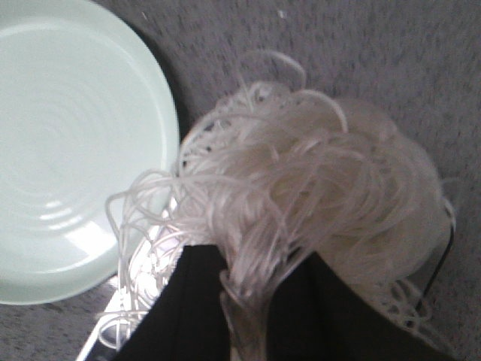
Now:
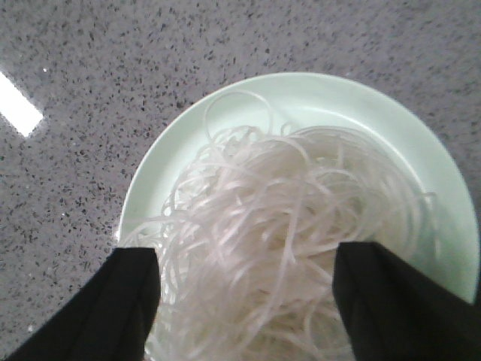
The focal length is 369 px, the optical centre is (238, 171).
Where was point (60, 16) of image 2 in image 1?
out of view
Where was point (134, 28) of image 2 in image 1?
out of view
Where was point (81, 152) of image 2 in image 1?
out of view
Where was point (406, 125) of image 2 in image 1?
[112, 24]
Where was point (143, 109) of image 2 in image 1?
out of view
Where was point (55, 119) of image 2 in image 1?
out of view
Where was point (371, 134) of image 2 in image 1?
[94, 38]
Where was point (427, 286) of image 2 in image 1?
on the gripper
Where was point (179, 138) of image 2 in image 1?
out of view
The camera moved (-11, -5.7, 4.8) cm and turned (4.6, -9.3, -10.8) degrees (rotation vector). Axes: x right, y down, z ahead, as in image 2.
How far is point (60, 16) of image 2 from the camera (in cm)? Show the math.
Match in image 1: out of view, so can't triangulate
Estimated depth ≈ 26.3 cm
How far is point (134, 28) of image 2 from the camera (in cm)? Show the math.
Match in image 1: out of view, so can't triangulate
Estimated depth ≈ 25.3 cm
